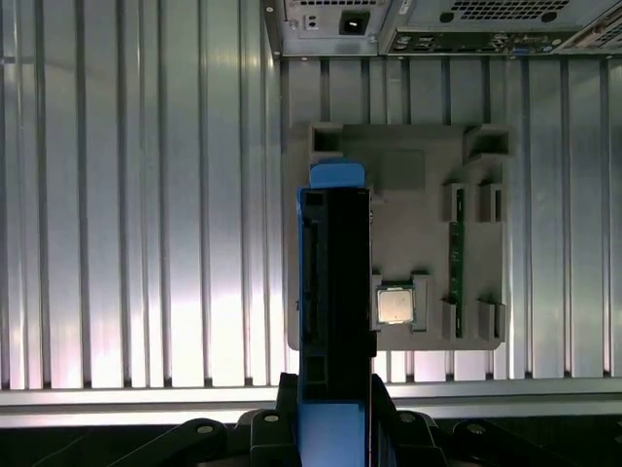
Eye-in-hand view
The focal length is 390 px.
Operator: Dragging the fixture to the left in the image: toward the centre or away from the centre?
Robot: toward the centre
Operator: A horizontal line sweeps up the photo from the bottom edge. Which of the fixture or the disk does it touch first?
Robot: the disk
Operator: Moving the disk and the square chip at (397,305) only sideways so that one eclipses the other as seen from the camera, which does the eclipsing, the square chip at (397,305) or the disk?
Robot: the disk
